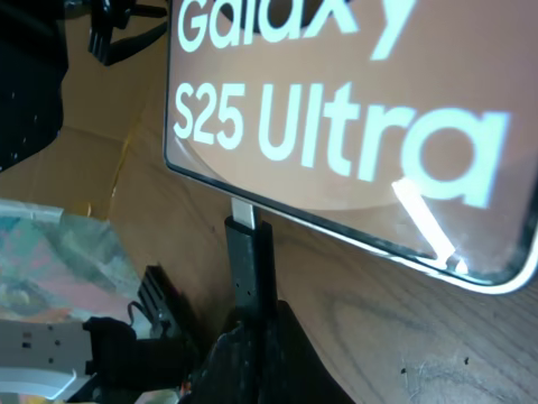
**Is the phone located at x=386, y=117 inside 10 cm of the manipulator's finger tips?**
Yes.

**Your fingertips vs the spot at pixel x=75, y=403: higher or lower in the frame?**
Higher.

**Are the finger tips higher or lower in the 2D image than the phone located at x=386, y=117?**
Lower.

